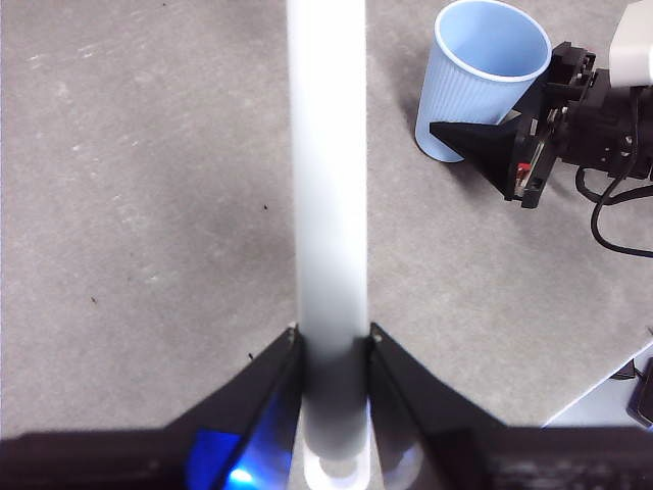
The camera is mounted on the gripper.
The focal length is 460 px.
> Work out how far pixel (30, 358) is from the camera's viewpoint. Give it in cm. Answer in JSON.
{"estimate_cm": 32.9}
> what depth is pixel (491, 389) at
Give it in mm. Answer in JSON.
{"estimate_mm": 347}
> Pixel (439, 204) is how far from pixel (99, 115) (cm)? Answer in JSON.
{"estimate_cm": 30.6}
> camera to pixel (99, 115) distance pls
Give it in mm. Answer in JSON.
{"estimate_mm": 407}
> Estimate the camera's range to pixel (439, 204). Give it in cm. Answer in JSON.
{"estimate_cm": 40.2}
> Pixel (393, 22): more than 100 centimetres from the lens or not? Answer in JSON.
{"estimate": false}
